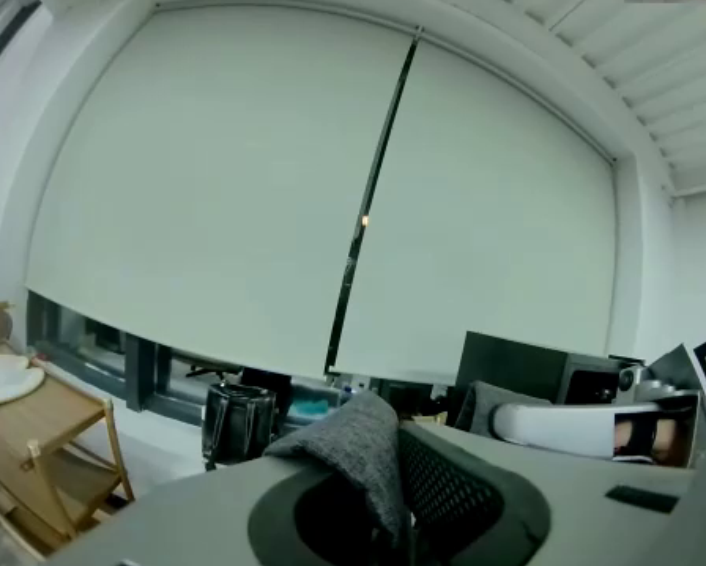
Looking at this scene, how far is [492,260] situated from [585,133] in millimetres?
1370

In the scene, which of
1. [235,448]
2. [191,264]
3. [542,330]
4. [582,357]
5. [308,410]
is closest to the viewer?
[582,357]

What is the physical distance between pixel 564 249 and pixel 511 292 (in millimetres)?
485

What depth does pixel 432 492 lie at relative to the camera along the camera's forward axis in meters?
0.070

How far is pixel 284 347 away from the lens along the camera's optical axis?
82.4 cm

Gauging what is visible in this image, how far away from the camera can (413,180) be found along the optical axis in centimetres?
90.4

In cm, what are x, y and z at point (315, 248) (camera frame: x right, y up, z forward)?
(-13.2, 12.3, 85.3)

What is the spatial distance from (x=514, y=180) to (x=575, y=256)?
584 millimetres

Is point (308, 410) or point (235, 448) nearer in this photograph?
point (235, 448)

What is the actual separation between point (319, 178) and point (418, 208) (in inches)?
15.50

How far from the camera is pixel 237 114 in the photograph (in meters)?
0.850

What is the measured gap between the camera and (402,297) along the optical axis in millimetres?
876

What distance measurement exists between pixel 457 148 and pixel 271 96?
82.3cm

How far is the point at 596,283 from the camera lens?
100.4cm

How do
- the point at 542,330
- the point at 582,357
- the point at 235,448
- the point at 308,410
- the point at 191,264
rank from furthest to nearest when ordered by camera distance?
the point at 308,410 > the point at 542,330 > the point at 191,264 > the point at 235,448 > the point at 582,357

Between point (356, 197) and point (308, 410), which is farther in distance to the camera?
point (308, 410)

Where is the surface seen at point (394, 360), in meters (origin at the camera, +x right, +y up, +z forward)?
(0.153, -0.294, 0.861)

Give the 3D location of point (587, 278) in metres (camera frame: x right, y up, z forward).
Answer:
(1.355, 0.059, 0.993)

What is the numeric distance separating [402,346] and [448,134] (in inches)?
37.35

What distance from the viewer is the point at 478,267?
35.99 inches

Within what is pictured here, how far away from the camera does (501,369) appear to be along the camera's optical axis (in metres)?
0.467

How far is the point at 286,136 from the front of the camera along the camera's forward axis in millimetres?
863

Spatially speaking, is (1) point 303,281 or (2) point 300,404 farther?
(2) point 300,404
